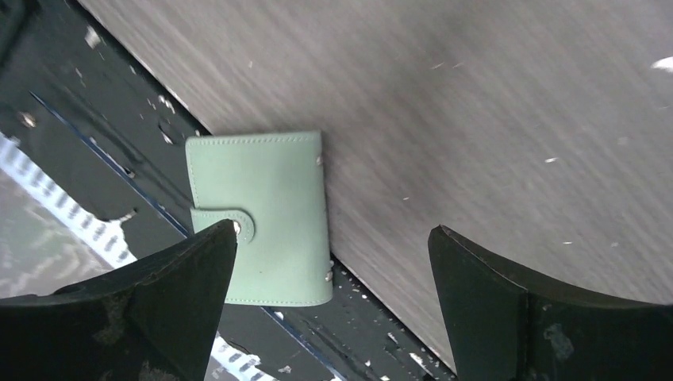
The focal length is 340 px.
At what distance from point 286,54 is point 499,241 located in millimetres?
159

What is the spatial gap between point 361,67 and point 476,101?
2.46 inches

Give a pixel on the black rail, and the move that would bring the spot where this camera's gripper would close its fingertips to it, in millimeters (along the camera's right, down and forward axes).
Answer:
[119, 135], offset (-137, -53, 68)

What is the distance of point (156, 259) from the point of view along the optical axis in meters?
0.098

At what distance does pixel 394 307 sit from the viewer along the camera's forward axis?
0.222 metres

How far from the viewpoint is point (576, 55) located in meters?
0.163

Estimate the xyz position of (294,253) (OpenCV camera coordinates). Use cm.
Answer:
(-2.6, 3.6, 20.2)

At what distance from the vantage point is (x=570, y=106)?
0.170 m

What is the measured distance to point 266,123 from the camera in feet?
0.652

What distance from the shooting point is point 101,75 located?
0.679 ft

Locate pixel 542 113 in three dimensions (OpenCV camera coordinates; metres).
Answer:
(0.104, -0.040, 0.173)

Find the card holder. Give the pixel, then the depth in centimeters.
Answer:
[262,198], 19.6 centimeters

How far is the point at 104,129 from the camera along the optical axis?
21.8 cm

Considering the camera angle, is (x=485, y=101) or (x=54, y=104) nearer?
(x=485, y=101)

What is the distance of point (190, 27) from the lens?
0.189m

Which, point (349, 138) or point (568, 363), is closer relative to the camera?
point (568, 363)

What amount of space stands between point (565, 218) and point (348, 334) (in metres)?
0.151

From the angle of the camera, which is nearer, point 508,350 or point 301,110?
point 508,350

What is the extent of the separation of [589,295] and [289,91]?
163mm
